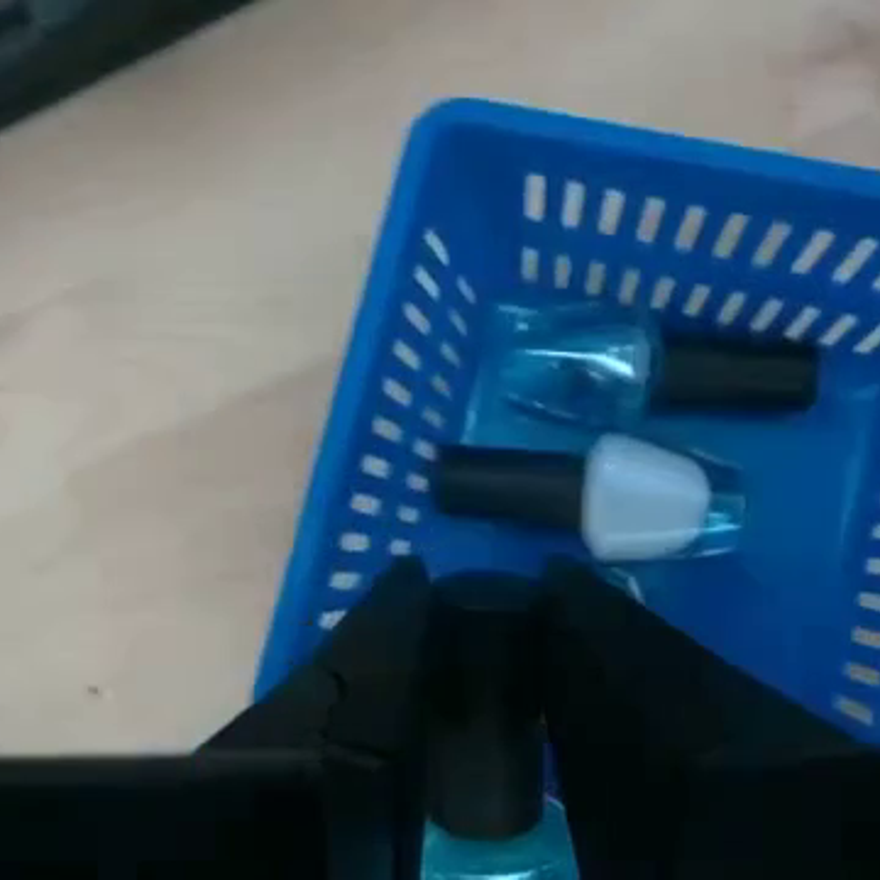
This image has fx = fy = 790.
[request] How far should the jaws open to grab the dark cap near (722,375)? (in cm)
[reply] 1.4 cm
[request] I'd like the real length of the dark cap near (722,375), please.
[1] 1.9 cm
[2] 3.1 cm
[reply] [2]
